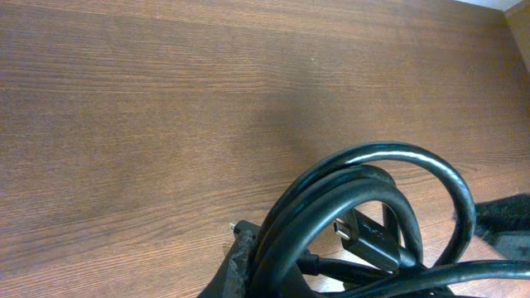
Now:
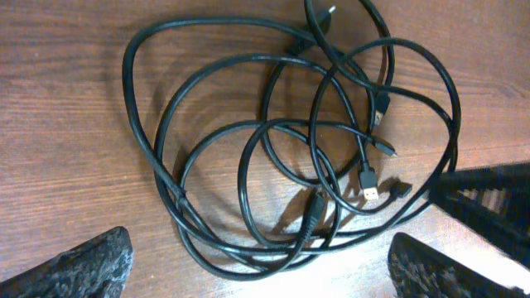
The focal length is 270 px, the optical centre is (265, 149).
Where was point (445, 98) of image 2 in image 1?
[403, 189]
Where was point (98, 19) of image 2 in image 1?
[176, 202]
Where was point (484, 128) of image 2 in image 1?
[445, 203]
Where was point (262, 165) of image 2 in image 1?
hidden
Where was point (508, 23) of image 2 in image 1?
[440, 123]
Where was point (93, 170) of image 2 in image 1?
[178, 287]
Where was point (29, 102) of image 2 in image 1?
[146, 254]
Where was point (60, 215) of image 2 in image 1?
out of view
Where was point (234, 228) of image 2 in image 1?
out of view
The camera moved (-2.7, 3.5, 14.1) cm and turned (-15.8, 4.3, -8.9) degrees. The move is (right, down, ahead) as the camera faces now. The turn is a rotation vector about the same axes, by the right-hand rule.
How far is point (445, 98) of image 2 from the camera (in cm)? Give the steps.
Match in image 1: (403, 189)
Lens distortion: small
Corrected for the turn = (403, 189) rotated by (15.8, -4.3, 8.9) degrees = (375, 133)
Disparity in x = 375 - 445 = -70 px
Pixels from centre = 375 - 265 = 110 px
Depth = (focal length × move right - pixels from centre × move ahead) / disparity = (270 × (-2.7) - 110 × 14.1) / (-70) = (-729 - 1551) / (-70) = -2280 / (-70) = 32.6 cm
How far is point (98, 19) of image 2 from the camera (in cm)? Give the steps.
Match in image 1: (176, 202)
Lens distortion: small
Corrected for the turn = (176, 202) rotated by (15.8, -4.3, 8.9) degrees = (152, 111)
Disparity in y = 111 - 19 = 92 px
Pixels from centre = 111 - 149 = -38 px
Depth = (focal length × move down - pixels from centre × move ahead) / disparity = (270 × 3.5 - (-38) × 14.1) / 92 = (945 - (-535.8)) / 92 = 1480.8 / 92 = 16.1 cm
